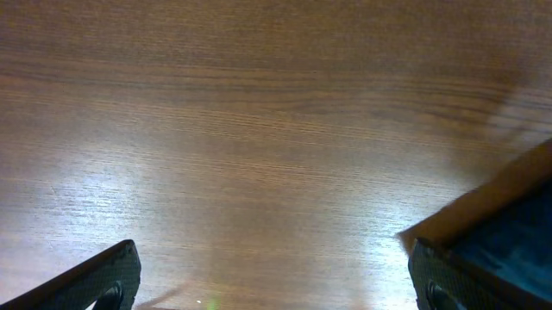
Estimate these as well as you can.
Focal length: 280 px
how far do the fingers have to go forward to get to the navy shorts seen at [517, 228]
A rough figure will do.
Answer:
6 in
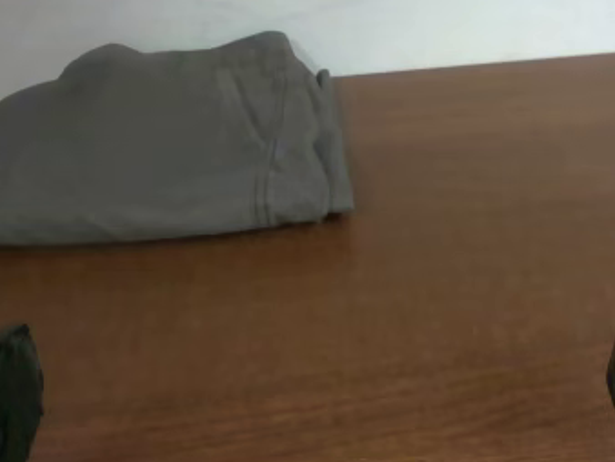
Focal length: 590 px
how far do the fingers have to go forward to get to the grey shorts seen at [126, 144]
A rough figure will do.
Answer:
14 in
